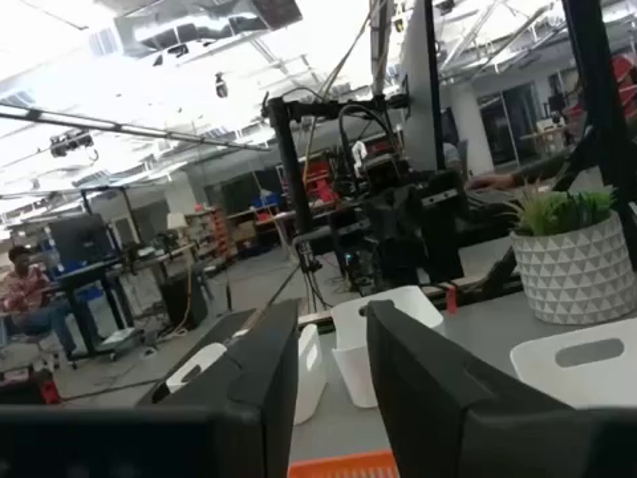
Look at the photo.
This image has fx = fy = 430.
depth to the point at (x=96, y=36): 3.24 meters
the point at (x=94, y=148) depth: 4.59 meters
depth order the point at (x=416, y=214) vs the point at (x=219, y=63) - farther: The point at (x=219, y=63)
farther from camera (the point at (x=182, y=23) vs the point at (x=171, y=209)): The point at (x=171, y=209)
